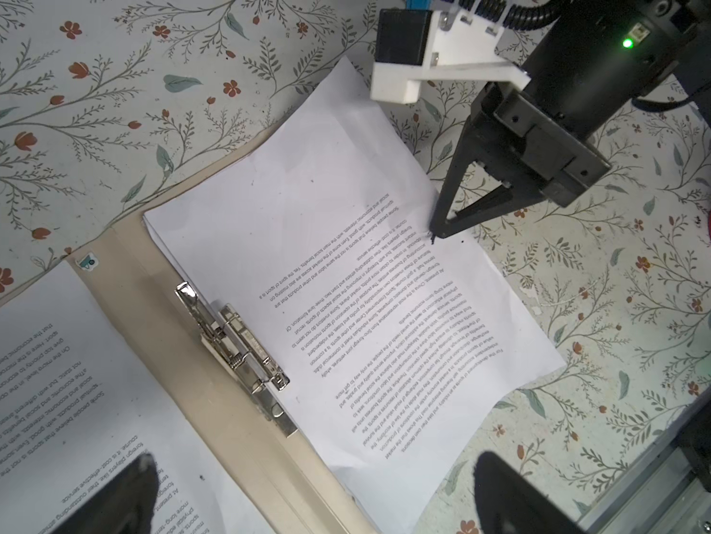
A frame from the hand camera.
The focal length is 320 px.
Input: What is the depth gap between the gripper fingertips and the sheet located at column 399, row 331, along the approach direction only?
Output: about 6.8 in
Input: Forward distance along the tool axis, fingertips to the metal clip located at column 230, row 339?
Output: about 5.5 in
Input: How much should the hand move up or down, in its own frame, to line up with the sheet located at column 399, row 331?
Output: 2.8 in down
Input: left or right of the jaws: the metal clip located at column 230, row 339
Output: left
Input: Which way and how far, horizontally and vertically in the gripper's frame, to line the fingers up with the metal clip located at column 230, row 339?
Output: 2.4 in left, 2.1 in down
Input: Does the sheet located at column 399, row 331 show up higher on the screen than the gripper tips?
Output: yes
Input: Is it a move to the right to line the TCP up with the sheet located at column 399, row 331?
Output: yes
